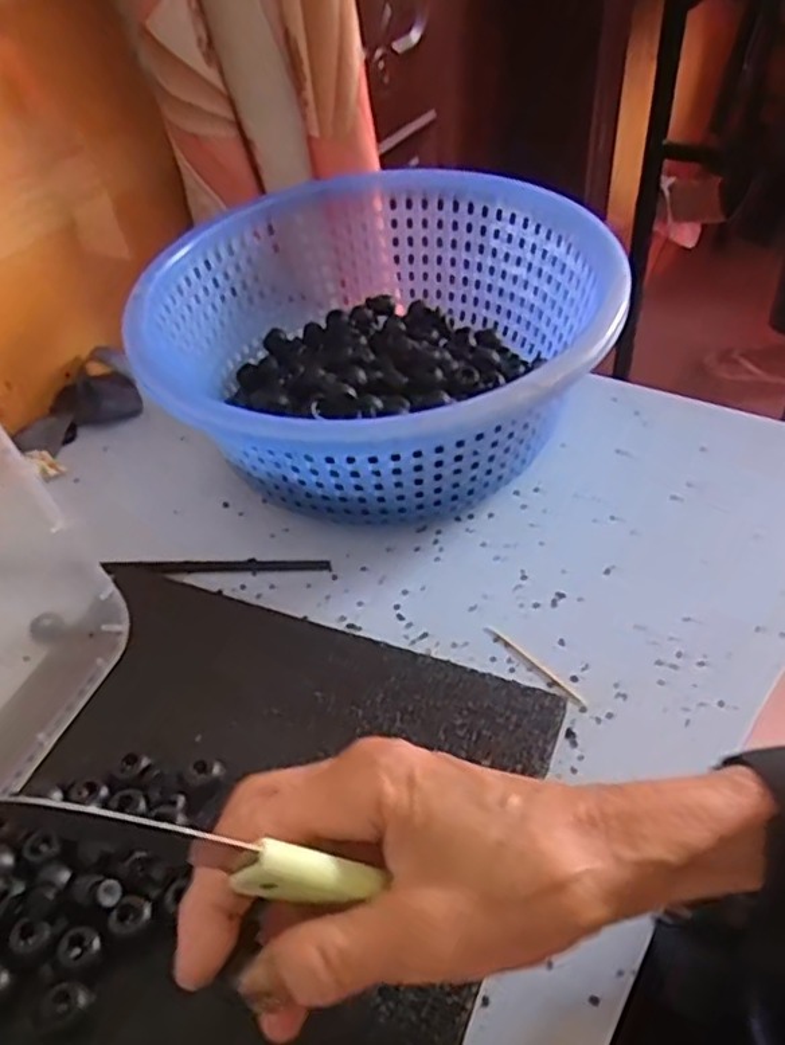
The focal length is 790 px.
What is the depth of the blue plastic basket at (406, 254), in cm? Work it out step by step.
Edge pixels: (122, 321), (626, 321)
Actual span ≈ 30.6 cm
Span in pixels = 626 - 122 = 504 px
Depth = focal length × actual span / span in pixels = 790 × 30.6 / 504 = 48.0 cm
